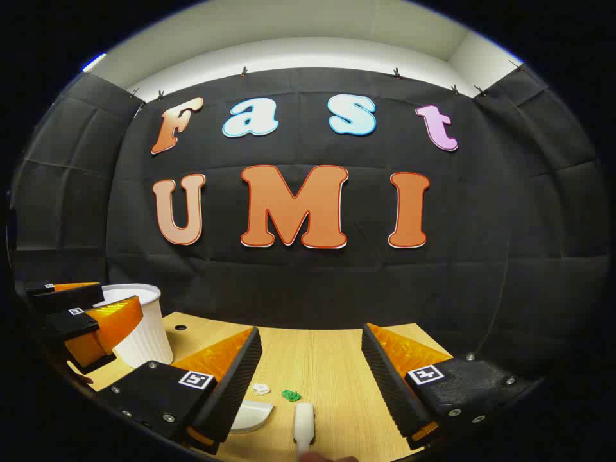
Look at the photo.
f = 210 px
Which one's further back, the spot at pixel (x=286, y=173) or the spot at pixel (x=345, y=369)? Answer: the spot at pixel (x=286, y=173)
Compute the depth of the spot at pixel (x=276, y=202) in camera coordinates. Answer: 570mm
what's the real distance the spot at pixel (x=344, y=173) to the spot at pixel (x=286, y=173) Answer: 167mm
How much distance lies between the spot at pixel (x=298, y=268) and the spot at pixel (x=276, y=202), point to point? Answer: 223mm
